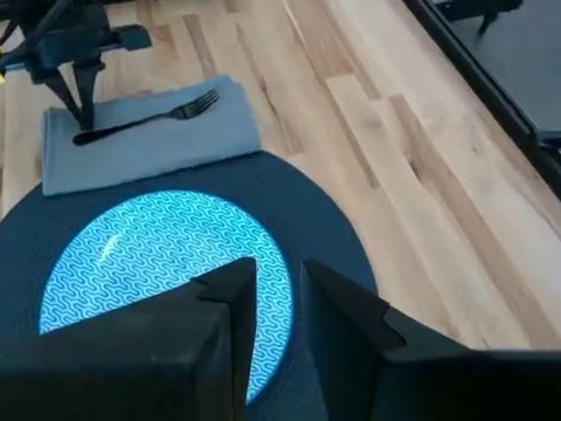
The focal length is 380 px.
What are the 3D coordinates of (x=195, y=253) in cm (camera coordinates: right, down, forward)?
(-7.9, 3.9, 34.7)

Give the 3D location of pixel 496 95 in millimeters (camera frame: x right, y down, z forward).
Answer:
(268, -144, 501)

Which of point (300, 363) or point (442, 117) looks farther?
point (442, 117)

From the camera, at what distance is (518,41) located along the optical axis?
6.297ft

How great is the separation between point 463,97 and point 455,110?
2.8cm

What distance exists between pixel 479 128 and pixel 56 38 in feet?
1.586

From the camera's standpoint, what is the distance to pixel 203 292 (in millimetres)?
75

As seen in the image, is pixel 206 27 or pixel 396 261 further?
pixel 206 27

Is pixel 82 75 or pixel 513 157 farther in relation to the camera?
pixel 513 157

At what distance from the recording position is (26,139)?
0.412m

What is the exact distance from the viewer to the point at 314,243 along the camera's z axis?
15.02 inches

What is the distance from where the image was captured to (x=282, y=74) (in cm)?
50.4

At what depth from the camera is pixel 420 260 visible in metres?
0.392

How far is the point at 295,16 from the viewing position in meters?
0.567

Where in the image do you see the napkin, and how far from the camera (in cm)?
(149,139), 42.2 cm

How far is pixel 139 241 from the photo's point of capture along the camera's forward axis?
13.60 inches

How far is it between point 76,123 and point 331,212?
0.310m

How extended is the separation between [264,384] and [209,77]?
0.371m
